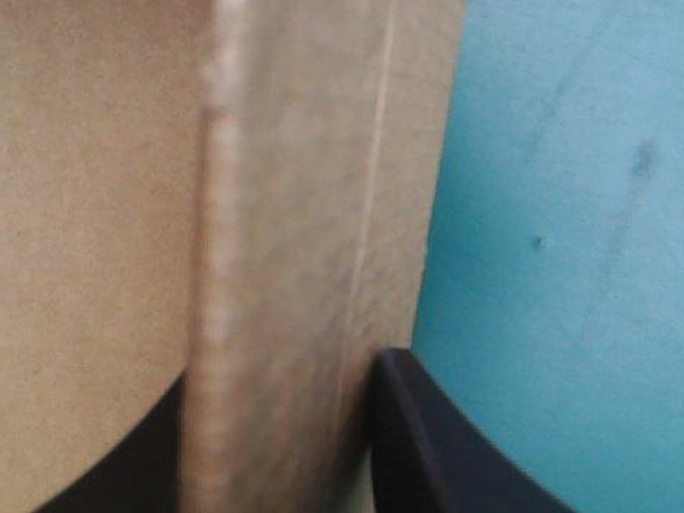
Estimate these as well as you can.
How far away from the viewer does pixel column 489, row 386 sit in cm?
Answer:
23.3
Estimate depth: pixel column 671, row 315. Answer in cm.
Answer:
22.1
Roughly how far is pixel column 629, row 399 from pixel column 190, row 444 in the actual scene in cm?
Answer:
18.6
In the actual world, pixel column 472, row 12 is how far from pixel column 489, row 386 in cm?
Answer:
11.6
